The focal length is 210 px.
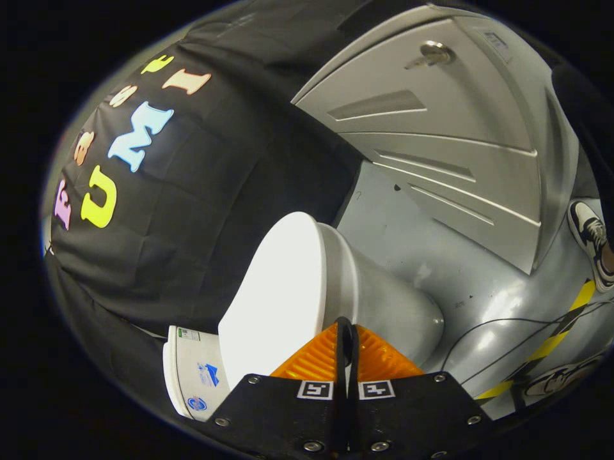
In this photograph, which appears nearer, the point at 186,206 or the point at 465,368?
the point at 465,368

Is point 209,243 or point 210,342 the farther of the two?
point 209,243

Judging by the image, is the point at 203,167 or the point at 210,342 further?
the point at 203,167

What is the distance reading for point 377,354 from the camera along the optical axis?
3.57 inches

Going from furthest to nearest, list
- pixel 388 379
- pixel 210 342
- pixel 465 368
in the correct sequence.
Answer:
1. pixel 210 342
2. pixel 465 368
3. pixel 388 379

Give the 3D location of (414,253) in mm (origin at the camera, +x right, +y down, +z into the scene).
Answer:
(290, 74, 512)

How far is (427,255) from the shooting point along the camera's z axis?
1.552 ft

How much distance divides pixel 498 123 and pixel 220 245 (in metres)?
1.047

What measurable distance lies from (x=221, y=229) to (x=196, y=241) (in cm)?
14.8

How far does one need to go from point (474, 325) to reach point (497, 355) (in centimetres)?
9.6

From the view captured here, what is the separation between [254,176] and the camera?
0.940 m

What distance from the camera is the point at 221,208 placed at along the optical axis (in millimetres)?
920

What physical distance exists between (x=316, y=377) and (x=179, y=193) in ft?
3.274

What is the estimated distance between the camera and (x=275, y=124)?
0.906 meters

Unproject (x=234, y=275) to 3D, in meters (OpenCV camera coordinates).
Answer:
(-0.384, 0.260, 1.019)

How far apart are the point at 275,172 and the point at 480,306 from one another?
0.981 m

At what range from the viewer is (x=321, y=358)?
0.303 feet

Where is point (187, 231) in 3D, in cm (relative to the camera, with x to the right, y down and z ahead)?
(-57.5, 0.1, 88.0)

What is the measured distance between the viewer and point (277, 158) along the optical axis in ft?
3.146

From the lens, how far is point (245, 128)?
33.80 inches

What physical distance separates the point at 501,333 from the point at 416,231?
1.312 ft

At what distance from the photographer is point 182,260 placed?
0.899m

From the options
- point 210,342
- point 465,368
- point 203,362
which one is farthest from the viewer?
point 210,342
